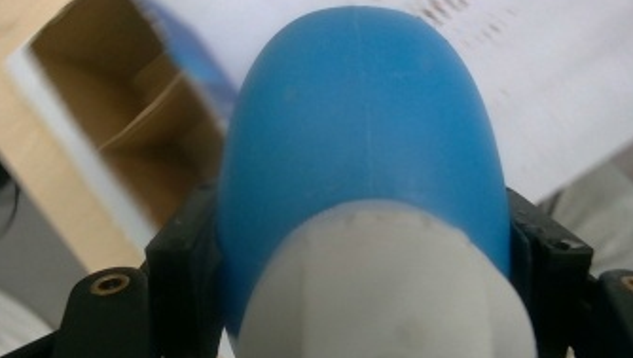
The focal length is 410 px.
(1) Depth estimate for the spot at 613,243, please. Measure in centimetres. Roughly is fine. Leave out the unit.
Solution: 56
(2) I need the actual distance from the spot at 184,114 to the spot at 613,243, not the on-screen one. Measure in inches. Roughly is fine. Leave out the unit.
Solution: 23
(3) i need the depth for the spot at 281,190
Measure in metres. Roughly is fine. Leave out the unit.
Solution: 0.07
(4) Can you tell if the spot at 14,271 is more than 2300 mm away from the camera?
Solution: No
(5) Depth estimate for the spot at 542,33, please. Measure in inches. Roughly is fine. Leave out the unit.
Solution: 17
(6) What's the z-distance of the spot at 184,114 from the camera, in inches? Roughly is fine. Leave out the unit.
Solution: 15
